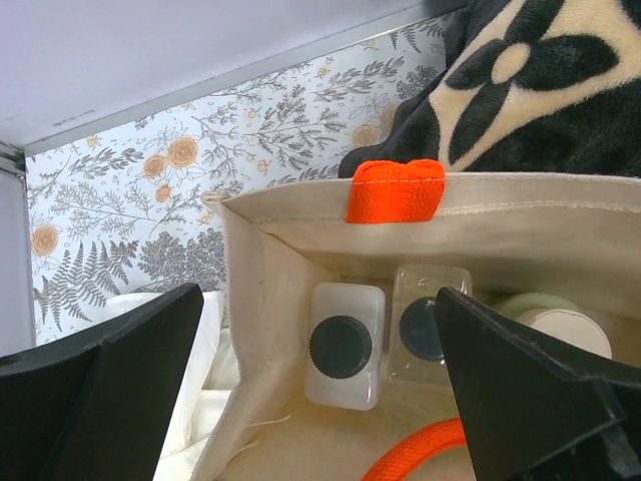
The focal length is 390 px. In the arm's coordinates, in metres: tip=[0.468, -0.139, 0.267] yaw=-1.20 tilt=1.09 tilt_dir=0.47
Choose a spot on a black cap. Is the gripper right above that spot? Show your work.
Black cap: at (339, 341)
Where the gripper would land: (341, 306)
Gap right in the image ≈ 0.000 m
Gap up in the image ≈ -0.020 m
Image right, in the arm's axes = (cos(yaw), sin(yaw)) = (cos(-1.20), sin(-1.20)) = (0.362, -0.932)
Image up, in the arm's axes = (-sin(yaw), cos(yaw)) = (0.932, 0.362)
Move = gap right * image right + gap up * image up = 0.000 * (0.362, -0.932) + (-0.020) * (0.932, 0.362) = (-0.019, -0.007) m
Goal = tip + move = (0.468, -0.139) + (-0.019, -0.007) = (0.449, -0.146) m
Length of the move = sqrt((-0.019)^2 + (-0.007)^2) = 0.02025 m
Lined up (within 0.02 m)? 0.02025 >= 0.02, so no
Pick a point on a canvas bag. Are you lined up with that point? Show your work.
Canvas bag: at (559, 234)
Where the gripper would land: (341, 306)
Gap right in the image ≈ 0.114 m
Gap up in the image ≈ 0.034 m
Image right, in the arm's axes = (cos(yaw), sin(yaw)) = (cos(-1.20), sin(-1.20)) = (0.362, -0.932)
Image up, in the arm's axes = (-sin(yaw), cos(yaw)) = (0.932, 0.362)
Move = gap right * image right + gap up * image up = 0.114 * (0.362, -0.932) + 0.034 * (0.932, 0.362) = (0.073, -0.094) m
Goal = tip + move = (0.468, -0.139) + (0.073, -0.094) = (0.541, -0.233) m
Length of the move = sqrt(0.073^2 + (-0.094)^2) = 0.119 m
Lined up (within 0.02 m)? 0.119 >= 0.02, so no
